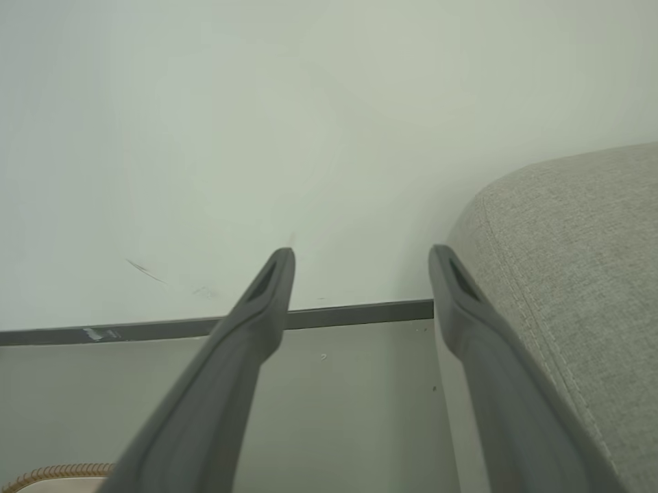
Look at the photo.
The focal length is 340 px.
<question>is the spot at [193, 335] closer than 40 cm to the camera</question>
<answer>no</answer>
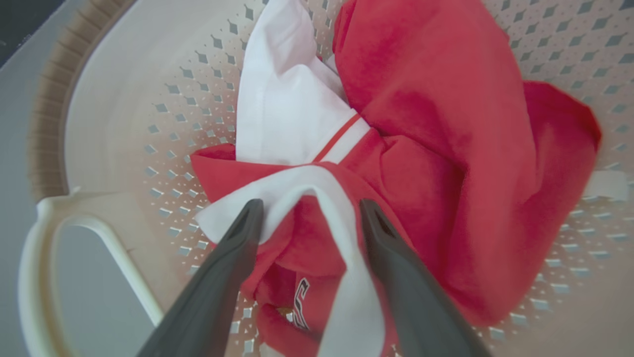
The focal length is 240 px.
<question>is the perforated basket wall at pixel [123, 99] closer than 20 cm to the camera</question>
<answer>yes</answer>
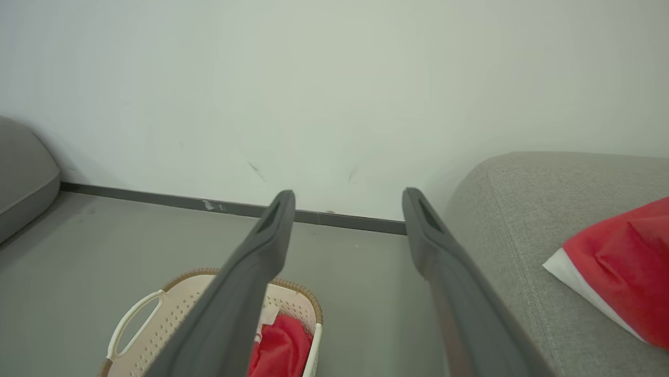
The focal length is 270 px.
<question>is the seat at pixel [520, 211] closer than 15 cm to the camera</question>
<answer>no</answer>
